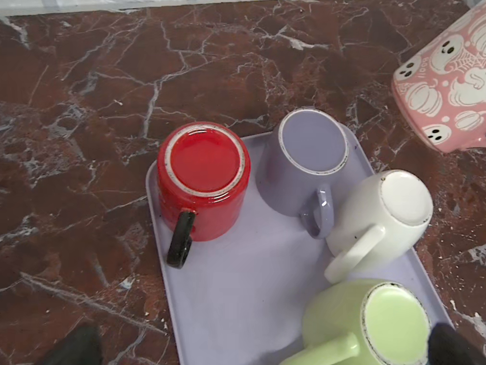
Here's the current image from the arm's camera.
For the glossy red mug near 203,159 to get to the handle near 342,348, it must be dragged across the image to the right.
As seen in the photo, from the tray near 245,286 the gripper is off to the right.
Looking at the purple mug near 306,155, you'd find the gripper off to the left in this shot.
Vertical direction in the photo, the glossy red mug near 203,159 to the handle: down.
